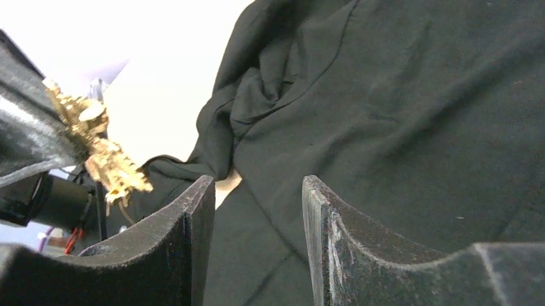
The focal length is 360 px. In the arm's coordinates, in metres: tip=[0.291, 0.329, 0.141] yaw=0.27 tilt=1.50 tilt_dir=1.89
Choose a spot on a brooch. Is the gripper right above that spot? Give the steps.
Brooch: at (100, 147)
Spot straight below the gripper: (373, 252)
Offset right in the image ≈ -0.008 m
Offset up in the image ≈ -0.013 m, ignoring height (the point only appears above the landing spot because of the viewpoint)
Image right, in the arm's axes = (cos(yaw), sin(yaw)) = (cos(0.27), sin(0.27)) = (0.964, 0.267)
Image up, in the arm's axes = (-sin(yaw), cos(yaw)) = (-0.267, 0.964)
Move = offset right · image right + offset up · image up = -0.008 · (0.964, 0.267) + (-0.013) · (-0.267, 0.964) = (-0.004, -0.015) m
New position = tip + move = (0.291, 0.329) + (-0.004, -0.015) = (0.287, 0.314) m
Distance to move = √((-0.004)² + (-0.015)²) = 0.016 m
Lined up (within 0.02 m)? 0.016 < 0.02, so yes
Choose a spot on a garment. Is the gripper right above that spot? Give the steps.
Garment: at (417, 90)
Spot straight below the gripper: (373, 252)
Offset right in the image ≈ 0.055 m
Offset up in the image ≈ 0.106 m
Image right, in the arm's axes = (cos(yaw), sin(yaw)) = (cos(0.27), sin(0.27)) = (0.964, 0.267)
Image up, in the arm's axes = (-sin(yaw), cos(yaw)) = (-0.267, 0.964)
Move = offset right · image right + offset up · image up = 0.055 · (0.964, 0.267) + 0.106 · (-0.267, 0.964) = (0.025, 0.117) m
New position = tip + move = (0.291, 0.329) + (0.025, 0.117) = (0.316, 0.446) m
Distance to move = √(0.025² + 0.117²) = 0.120 m
Lined up (within 0.02 m)? 0.120 ≥ 0.02, so no
